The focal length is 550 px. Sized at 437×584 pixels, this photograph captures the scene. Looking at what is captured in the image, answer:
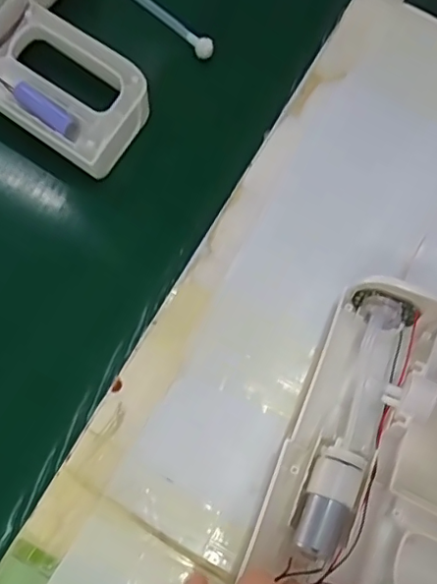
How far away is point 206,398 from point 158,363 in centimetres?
3.8

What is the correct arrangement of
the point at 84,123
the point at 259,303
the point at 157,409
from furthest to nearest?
the point at 84,123 > the point at 259,303 > the point at 157,409

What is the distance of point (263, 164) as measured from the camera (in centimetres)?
41.2

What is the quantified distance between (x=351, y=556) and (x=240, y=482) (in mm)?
75

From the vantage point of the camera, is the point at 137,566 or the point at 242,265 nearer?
the point at 137,566

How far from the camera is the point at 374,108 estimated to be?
45.7cm

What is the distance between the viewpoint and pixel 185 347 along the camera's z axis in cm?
34.6

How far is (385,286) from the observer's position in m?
0.319

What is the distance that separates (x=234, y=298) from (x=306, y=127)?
15.3 centimetres

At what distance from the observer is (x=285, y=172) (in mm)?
415

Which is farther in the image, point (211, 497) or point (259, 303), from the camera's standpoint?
point (259, 303)

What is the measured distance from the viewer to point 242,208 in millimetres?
396

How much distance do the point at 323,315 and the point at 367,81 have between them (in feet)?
0.667

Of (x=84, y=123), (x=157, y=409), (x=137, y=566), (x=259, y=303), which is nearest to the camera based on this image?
(x=137, y=566)

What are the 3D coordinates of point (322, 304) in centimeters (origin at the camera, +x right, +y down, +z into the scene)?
(6.9, 1.0, 37.1)

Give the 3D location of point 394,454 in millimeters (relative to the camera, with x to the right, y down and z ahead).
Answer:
(101, 94, 305)

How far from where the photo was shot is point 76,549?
29.0 centimetres

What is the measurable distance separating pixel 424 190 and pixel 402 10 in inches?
5.44

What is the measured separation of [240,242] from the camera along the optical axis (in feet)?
1.257

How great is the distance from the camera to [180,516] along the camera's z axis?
0.301 m

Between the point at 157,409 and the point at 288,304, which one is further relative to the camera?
the point at 288,304

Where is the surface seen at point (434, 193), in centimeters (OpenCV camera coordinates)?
(17.3, -7.5, 46.4)

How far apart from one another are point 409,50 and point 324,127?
104mm
